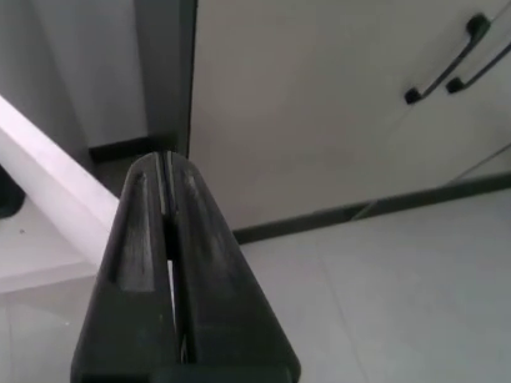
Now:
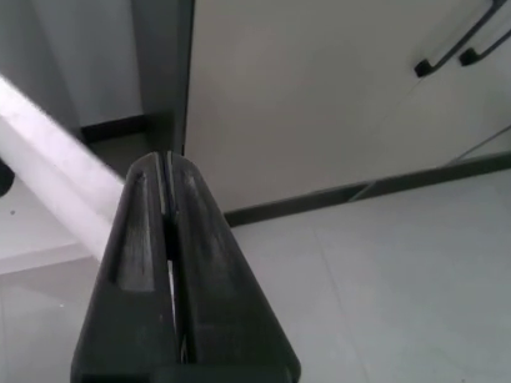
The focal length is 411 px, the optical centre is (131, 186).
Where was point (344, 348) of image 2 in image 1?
[349, 367]
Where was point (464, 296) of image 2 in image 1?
[468, 314]
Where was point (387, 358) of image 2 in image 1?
[393, 377]
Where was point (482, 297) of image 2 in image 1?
[487, 316]
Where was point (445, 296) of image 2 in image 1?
[450, 314]
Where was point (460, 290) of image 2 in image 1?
[465, 308]
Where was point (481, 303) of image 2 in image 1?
[486, 322]
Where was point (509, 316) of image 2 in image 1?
out of view
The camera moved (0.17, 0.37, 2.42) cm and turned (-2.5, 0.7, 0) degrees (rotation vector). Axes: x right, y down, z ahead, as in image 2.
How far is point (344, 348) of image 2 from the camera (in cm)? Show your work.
Same point in image 1: (349, 367)
Lens distortion: small
Without the rotation = (349, 367) rotated by (2.5, -0.7, 0) degrees = (339, 345)
Disparity in x = 339 - 344 = -5 px, too small to triangulate
Estimated depth ≈ 88.4 cm
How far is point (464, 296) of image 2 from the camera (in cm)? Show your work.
Same point in image 1: (468, 314)
Lens distortion: too large to triangulate
Estimated depth ≈ 89.4 cm
